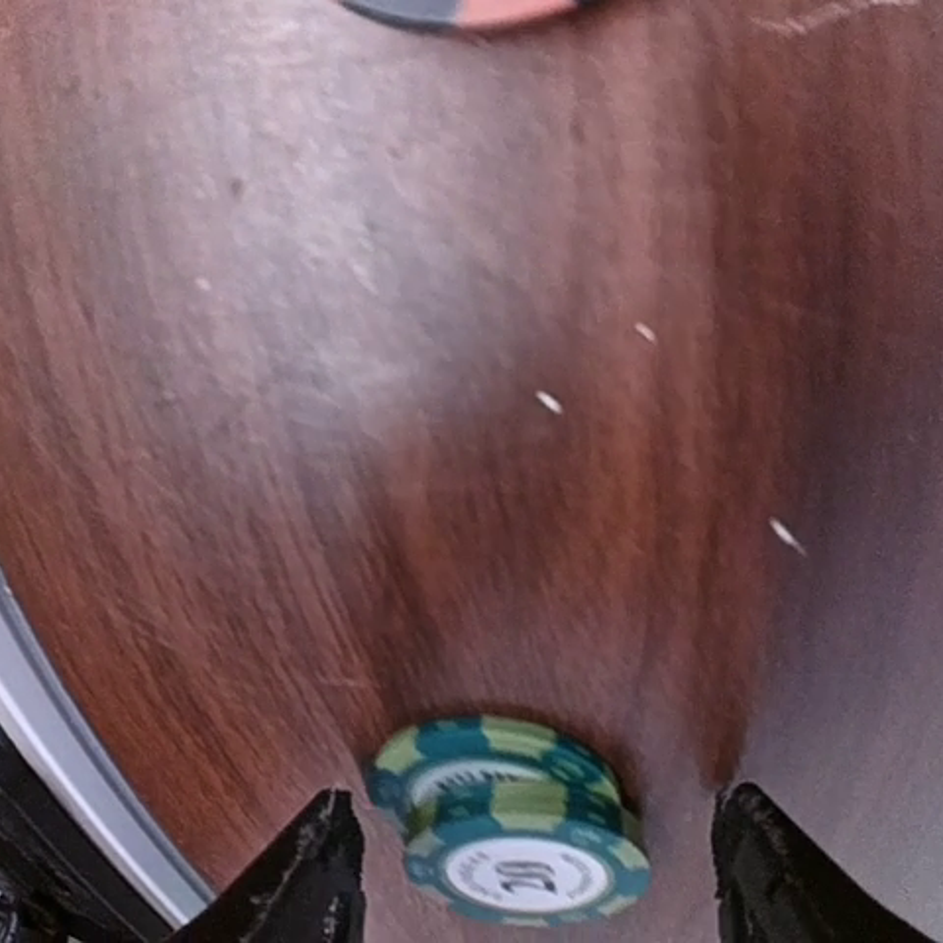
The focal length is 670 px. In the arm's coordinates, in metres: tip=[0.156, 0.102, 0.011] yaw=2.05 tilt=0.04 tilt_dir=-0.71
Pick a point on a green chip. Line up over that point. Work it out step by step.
Green chip: pixel (515, 853)
Where the gripper would land: (539, 824)
Gap right in the image ≈ -0.003 m
Gap up in the image ≈ 0.001 m
Image right, in the arm's axes = (cos(yaw), sin(yaw)) = (cos(2.05), sin(2.05)) = (-0.461, 0.887)
Image up, in the arm's axes = (-sin(yaw), cos(yaw)) = (-0.887, -0.461)
Move = gap right × image right + gap up × image up = -0.003 × (-0.461, 0.887) + 0.001 × (-0.887, -0.461) = (0.000, -0.003) m
Target = tip + move = (0.156, 0.102) + (0.000, -0.003) = (0.156, 0.099) m
Distance to move = √(0.000² + (-0.003)²) = 0.003 m
Already lined up (within 0.02 m)? 0.003 < 0.02, so yes
